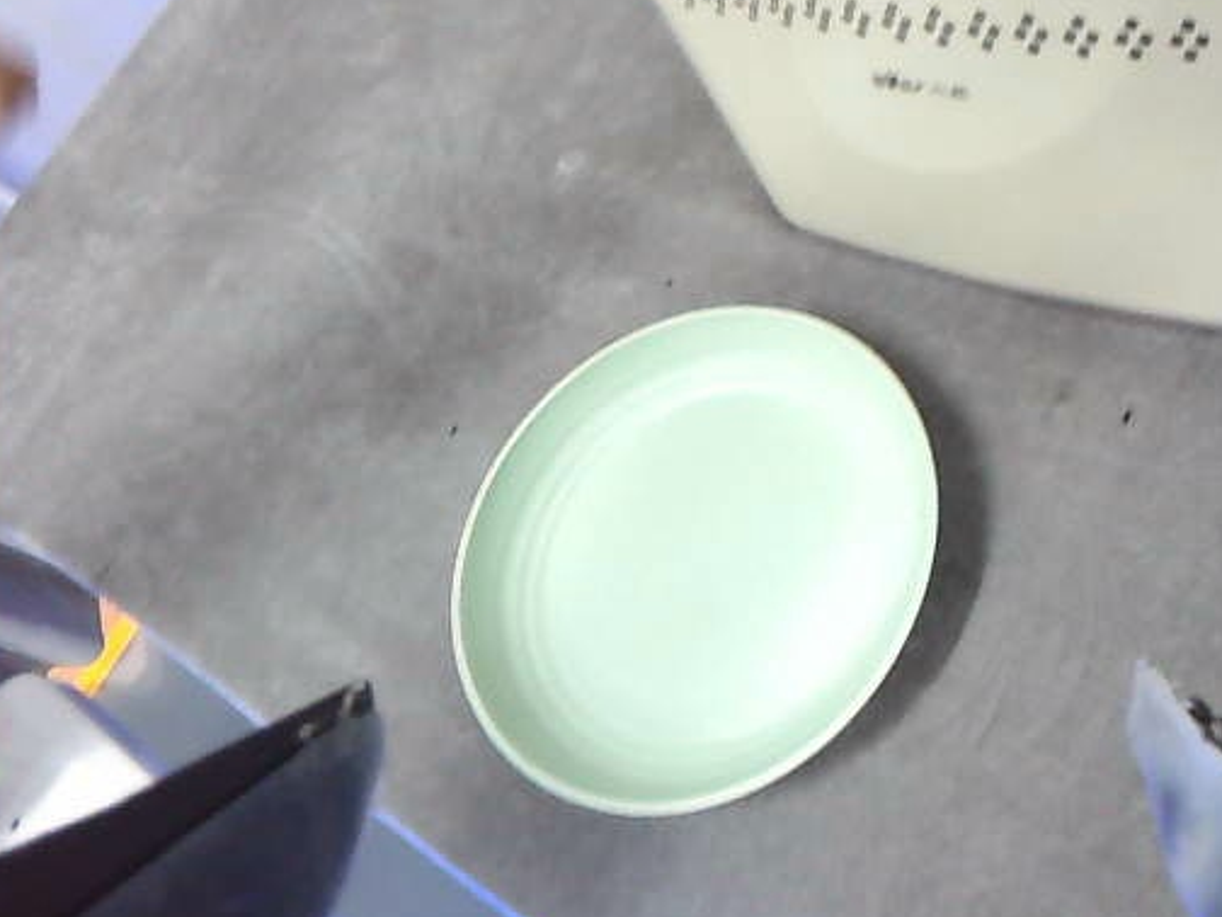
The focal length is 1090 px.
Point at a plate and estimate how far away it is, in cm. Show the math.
Pixel: (697, 559)
Endpoints: (514, 768), (875, 355)
Apparent size = √((875 − 514)² + (768 − 355)²) = 549 px
Actual size ≈ 19.9 cm
Depth = focal length × actual size / apparent size = 1090 × 19.9 / 549 = 39.5 cm
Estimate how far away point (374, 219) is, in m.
0.598
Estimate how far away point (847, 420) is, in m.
0.414
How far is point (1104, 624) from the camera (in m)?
0.357
